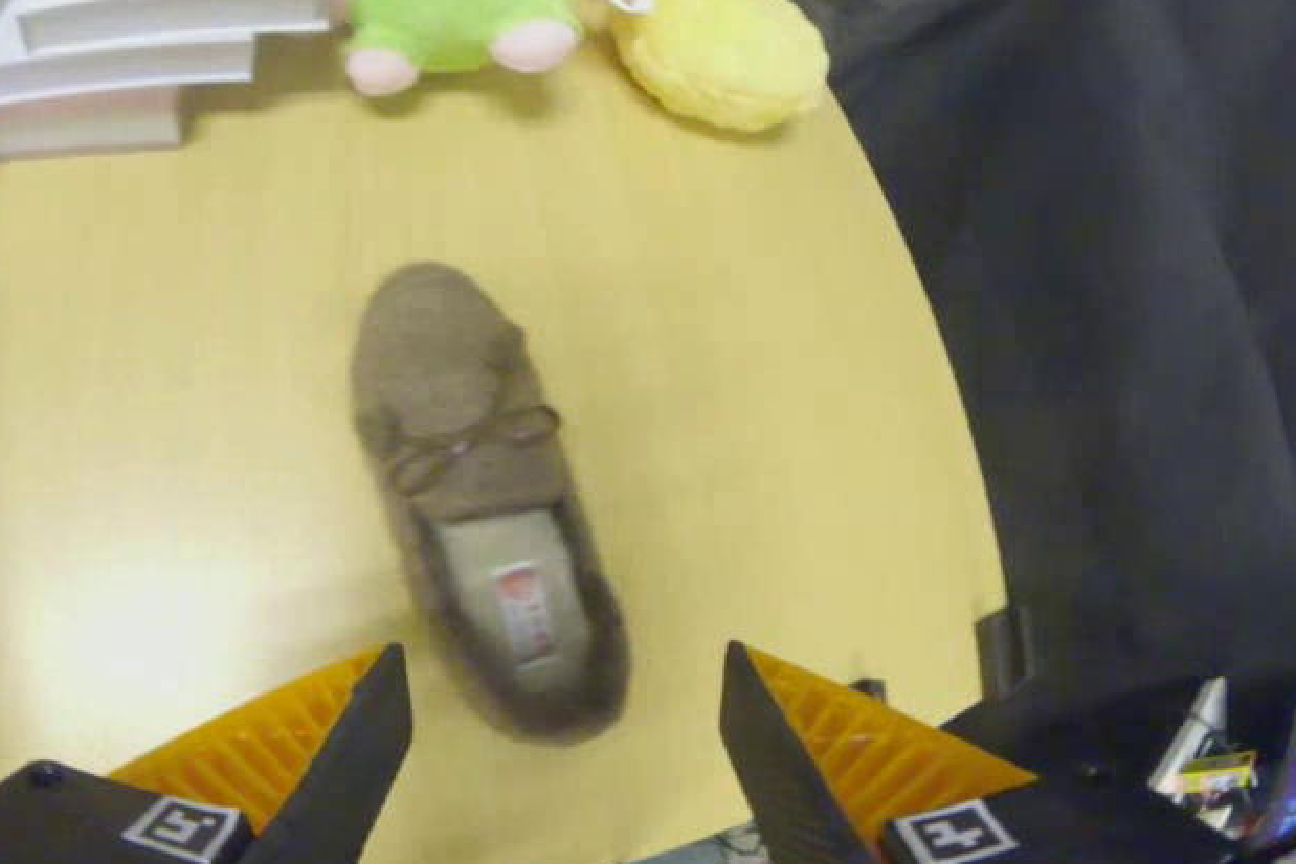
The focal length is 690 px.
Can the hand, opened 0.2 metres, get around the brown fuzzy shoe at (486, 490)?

yep

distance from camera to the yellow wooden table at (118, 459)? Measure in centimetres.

Approximately 26.2 centimetres.

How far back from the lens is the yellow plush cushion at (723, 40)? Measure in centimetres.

The depth is 41.0 centimetres.

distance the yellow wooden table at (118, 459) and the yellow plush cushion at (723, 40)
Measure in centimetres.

About 46.8 centimetres apart.

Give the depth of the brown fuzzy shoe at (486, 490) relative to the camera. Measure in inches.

Its depth is about 9.6 inches.

